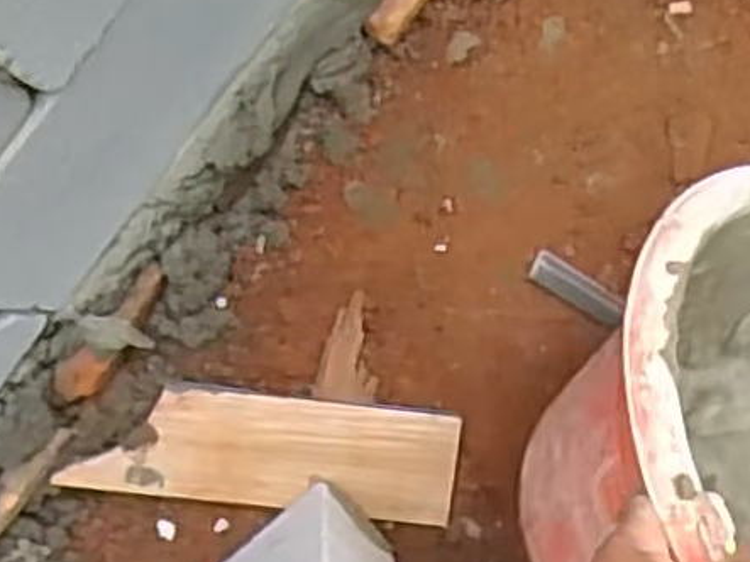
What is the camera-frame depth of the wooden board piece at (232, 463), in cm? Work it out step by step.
Edges: (52, 475), (449, 519)
Physical size parallel to the image plane ≈ 27.0 cm
Size in the image = √((449 − 52)² + (519 − 475)²) = 399 px
Focal length ≈ 1140 px
Distance from the camera = focal length × physical size / size in the image = 1140 × 27.0 / 399 = 77.1 cm
